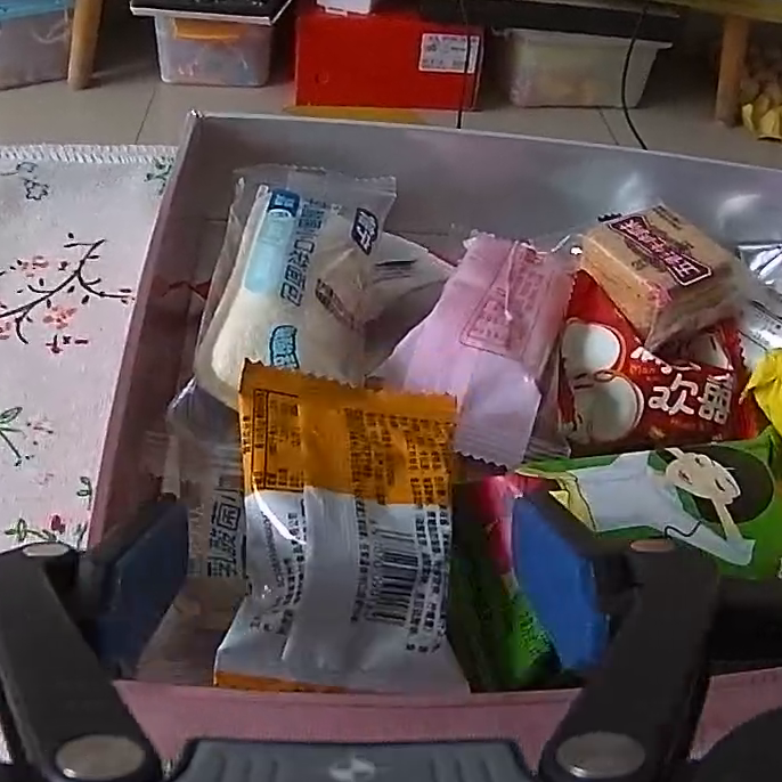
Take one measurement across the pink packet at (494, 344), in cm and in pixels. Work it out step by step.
Actual span ~ 3.4 cm
Edge pixels: (420, 324), (548, 359)
Apparent span = sqrt((548 - 420)**2 + (359 - 324)**2) = 133 px
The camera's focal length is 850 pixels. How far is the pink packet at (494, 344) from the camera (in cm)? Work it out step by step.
Distance from the camera = focal length * actual span / apparent span = 850 * 3.4 / 133 = 21.7 cm
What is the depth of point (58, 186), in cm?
31.1
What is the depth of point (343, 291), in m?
0.232
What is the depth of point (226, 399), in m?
0.195
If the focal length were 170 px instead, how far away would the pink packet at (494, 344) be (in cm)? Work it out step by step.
Distance from the camera = focal length * actual span / apparent span = 170 * 3.4 / 133 = 4.3 cm
